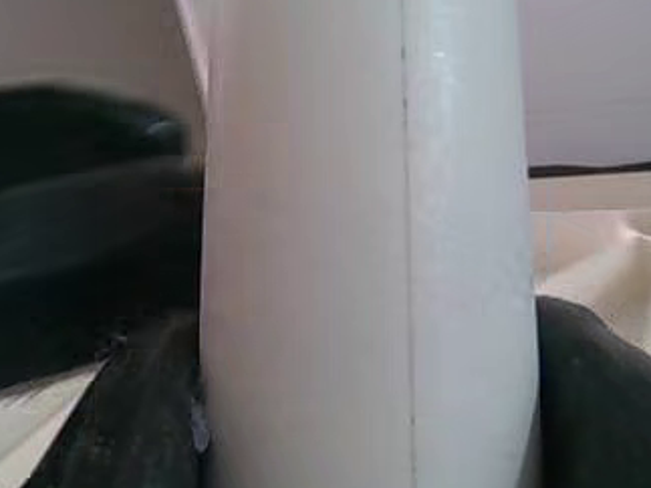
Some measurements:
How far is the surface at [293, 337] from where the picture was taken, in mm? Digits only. 70
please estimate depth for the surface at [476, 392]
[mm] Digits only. 69
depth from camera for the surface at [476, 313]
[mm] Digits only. 71
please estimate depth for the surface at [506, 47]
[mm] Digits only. 78
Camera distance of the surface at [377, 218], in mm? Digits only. 70
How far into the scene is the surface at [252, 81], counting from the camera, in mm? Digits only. 77
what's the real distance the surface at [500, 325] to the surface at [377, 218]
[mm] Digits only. 14
